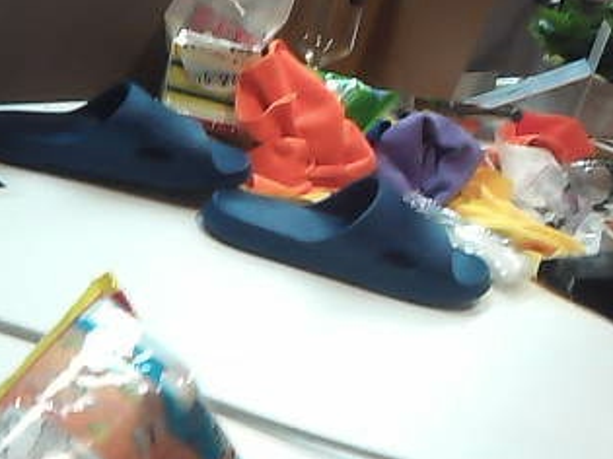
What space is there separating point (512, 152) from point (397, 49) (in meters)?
0.31

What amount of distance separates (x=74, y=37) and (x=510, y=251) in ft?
1.67

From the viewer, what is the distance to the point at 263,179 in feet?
3.06

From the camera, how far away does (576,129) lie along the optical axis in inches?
52.24

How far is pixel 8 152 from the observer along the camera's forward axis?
0.82 m

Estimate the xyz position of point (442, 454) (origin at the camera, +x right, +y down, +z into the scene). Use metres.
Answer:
(0.090, 0.150, 0.599)

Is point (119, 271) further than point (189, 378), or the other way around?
point (119, 271)

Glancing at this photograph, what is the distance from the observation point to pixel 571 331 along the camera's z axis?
0.88m

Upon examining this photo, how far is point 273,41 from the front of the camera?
100.2 centimetres

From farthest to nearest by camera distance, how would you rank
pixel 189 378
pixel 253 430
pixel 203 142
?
1. pixel 203 142
2. pixel 253 430
3. pixel 189 378

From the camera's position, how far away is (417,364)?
708mm

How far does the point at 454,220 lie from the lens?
0.96 m

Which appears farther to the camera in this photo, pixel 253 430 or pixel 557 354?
pixel 557 354

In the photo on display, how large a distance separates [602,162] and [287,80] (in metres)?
0.59

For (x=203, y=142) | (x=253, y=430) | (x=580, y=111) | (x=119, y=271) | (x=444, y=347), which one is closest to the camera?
(x=253, y=430)

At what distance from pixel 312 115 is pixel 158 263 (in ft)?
1.05

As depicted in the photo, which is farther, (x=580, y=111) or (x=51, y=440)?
(x=580, y=111)

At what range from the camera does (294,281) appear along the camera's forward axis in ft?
2.56

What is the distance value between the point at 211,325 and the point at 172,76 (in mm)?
403

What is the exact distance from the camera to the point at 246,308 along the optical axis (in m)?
0.70

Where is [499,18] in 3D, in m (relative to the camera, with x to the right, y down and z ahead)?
(0.387, -0.429, 1.886)

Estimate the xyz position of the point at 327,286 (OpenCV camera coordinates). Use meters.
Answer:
(0.019, 0.051, 0.791)

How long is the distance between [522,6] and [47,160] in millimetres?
1395
